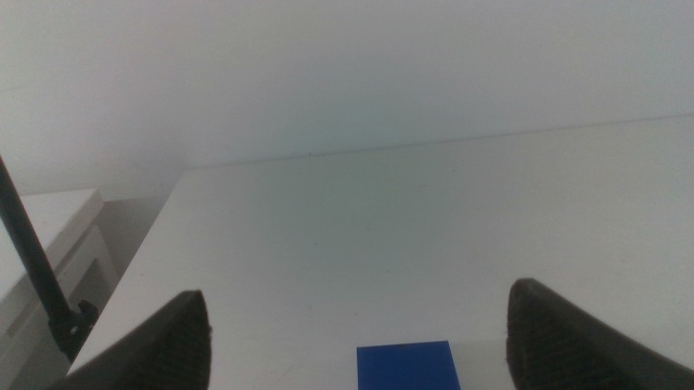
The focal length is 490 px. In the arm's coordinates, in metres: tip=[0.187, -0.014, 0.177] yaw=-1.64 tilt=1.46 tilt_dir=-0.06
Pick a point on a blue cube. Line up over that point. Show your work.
Blue cube: pixel (409, 366)
Going straight down, the gripper lands: below the image
Offset right in the image: about 0.020 m
Offset up in the image: about 0.094 m
Image right, in the arm's axes = (cos(yaw), sin(yaw)) = (cos(-1.64), sin(-1.64)) = (-0.069, -0.998)
Image up, in the arm's axes = (-sin(yaw), cos(yaw)) = (0.998, -0.069)
Move = offset right * image right + offset up * image up = 0.020 * (-0.069, -0.998) + 0.094 * (0.998, -0.069) = (0.092, -0.026) m
New position = tip + move = (0.187, -0.014) + (0.092, -0.026) = (0.279, -0.040) m
Length of the move = sqrt(0.092^2 + (-0.026)^2) = 0.096 m
Already lined up (within 0.02 m)? 0.096 >= 0.02, so no
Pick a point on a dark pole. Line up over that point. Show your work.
Dark pole: pixel (39, 270)
Going straight down, the gripper lands: below the image
Offset right in the image: about -0.300 m
Offset up in the image: about 0.282 m
Image right, in the arm's axes = (cos(yaw), sin(yaw)) = (cos(-1.64), sin(-1.64)) = (-0.069, -0.998)
Image up, in the arm's axes = (-sin(yaw), cos(yaw)) = (0.998, -0.069)
Move = offset right * image right + offset up * image up = -0.300 * (-0.069, -0.998) + 0.282 * (0.998, -0.069) = (0.302, 0.280) m
New position = tip + move = (0.187, -0.014) + (0.302, 0.280) = (0.489, 0.266) m
Length of the move = sqrt(0.302^2 + 0.280^2) = 0.412 m
Already lined up (within 0.02 m)? 0.412 >= 0.02, so no
